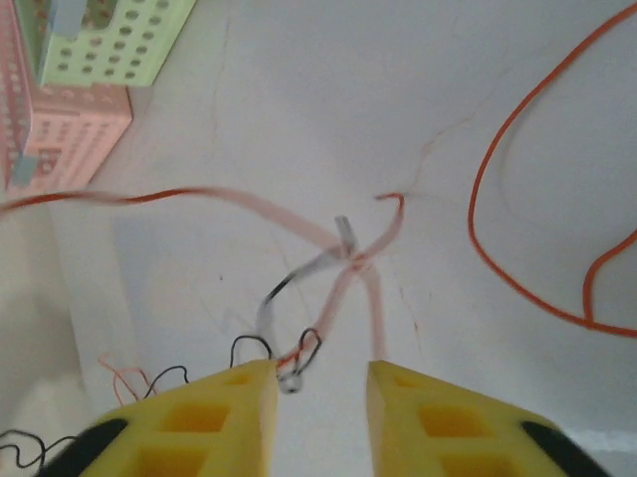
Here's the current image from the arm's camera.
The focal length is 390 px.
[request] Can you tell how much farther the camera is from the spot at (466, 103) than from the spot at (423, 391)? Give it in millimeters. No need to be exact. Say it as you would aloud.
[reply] sixty-nine millimetres
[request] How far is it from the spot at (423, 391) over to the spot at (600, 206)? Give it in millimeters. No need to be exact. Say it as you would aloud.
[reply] eighty-eight millimetres
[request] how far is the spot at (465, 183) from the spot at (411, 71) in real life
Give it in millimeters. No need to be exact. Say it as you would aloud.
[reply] fifty-one millimetres
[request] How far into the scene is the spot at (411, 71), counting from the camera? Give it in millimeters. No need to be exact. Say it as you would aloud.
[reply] one hundred fifty-eight millimetres
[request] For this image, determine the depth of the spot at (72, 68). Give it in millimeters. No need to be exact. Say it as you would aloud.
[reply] two hundred seventy-four millimetres
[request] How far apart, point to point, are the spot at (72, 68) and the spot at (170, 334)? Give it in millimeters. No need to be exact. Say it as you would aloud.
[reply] two hundred thirty millimetres
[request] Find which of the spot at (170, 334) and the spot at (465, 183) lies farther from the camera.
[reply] the spot at (170, 334)
